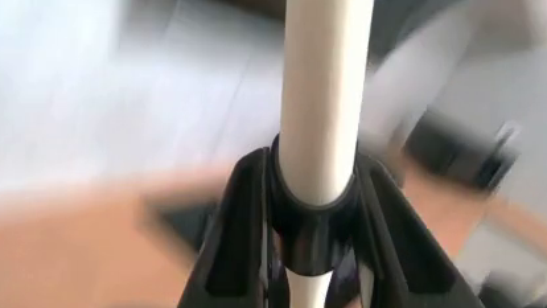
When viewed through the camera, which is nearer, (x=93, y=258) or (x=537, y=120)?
(x=93, y=258)

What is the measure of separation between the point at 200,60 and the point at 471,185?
4.085 feet

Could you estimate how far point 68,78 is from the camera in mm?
726

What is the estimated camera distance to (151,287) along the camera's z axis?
0.689 metres

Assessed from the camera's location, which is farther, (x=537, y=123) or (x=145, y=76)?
(x=537, y=123)

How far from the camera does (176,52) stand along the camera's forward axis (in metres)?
0.772

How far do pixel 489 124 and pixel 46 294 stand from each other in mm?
1677

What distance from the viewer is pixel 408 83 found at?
5.139ft

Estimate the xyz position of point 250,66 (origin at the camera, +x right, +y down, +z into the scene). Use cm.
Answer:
(-4.6, -17.3, 88.0)

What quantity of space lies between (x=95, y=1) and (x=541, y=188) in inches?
63.82

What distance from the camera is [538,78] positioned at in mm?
1621

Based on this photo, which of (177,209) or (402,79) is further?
(402,79)

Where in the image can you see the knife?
(325, 62)

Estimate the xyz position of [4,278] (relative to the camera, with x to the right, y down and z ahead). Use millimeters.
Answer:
(-364, 168, 570)

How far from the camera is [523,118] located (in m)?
1.724

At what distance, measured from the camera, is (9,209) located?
27.27 inches

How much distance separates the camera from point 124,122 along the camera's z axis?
33.28 inches

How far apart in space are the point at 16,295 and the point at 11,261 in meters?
0.066
